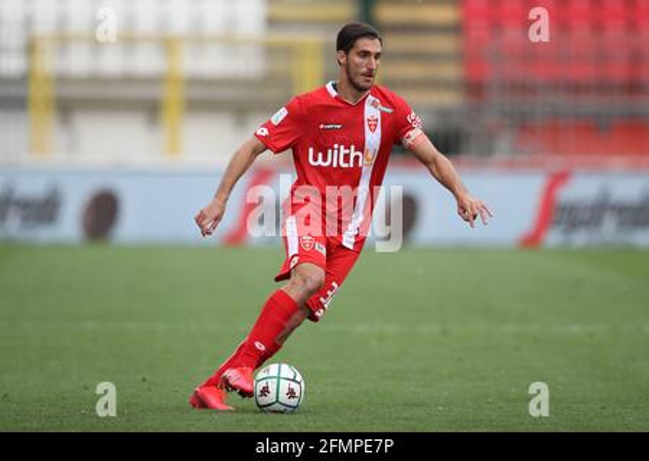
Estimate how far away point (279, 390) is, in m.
15.484
